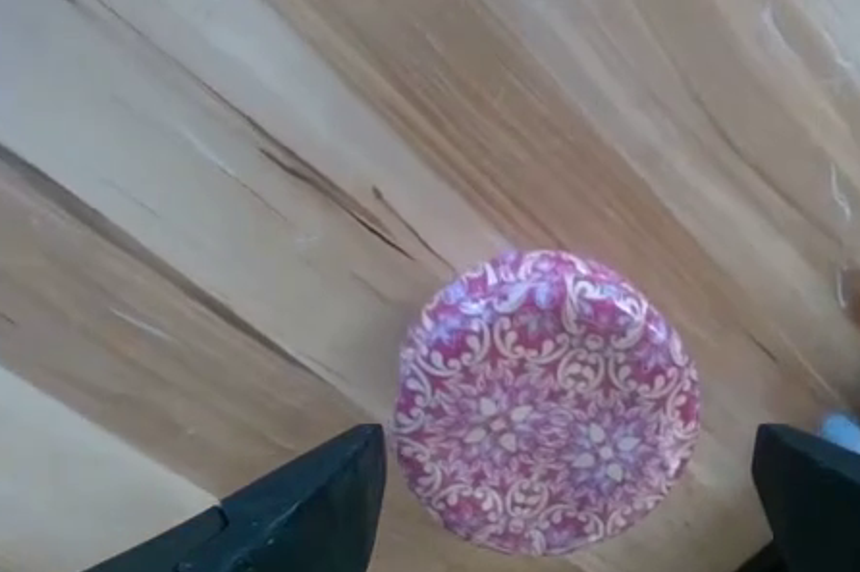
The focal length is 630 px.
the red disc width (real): 6.2 centimeters
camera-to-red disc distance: 12.6 centimeters
